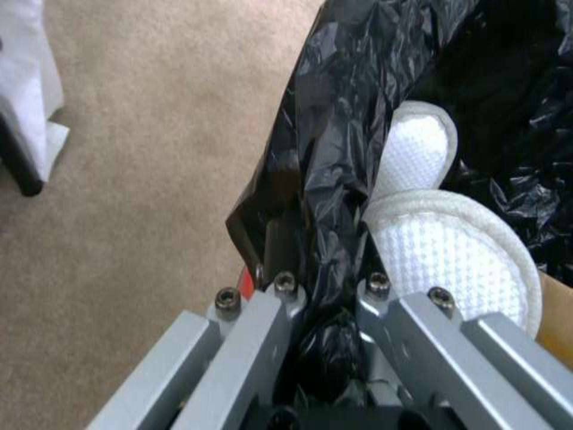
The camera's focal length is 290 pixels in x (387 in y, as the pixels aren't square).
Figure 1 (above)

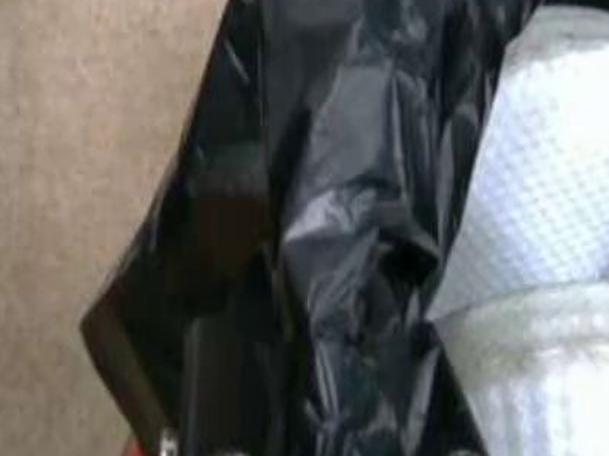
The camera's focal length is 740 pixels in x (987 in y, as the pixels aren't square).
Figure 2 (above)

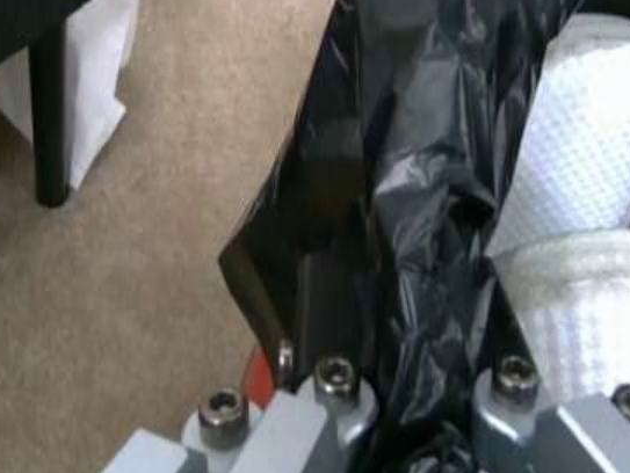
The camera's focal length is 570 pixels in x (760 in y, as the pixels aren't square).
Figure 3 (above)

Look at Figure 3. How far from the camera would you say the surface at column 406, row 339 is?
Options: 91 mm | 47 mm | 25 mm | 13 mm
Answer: 91 mm
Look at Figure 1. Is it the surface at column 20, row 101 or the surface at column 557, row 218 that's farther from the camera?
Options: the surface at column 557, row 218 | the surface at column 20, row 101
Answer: the surface at column 20, row 101
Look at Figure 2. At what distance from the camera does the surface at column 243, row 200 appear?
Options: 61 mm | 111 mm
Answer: 111 mm
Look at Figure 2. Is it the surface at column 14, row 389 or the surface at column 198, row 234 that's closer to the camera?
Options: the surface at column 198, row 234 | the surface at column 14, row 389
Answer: the surface at column 198, row 234
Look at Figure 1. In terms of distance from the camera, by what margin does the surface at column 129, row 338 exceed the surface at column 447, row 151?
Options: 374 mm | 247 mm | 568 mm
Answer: 247 mm
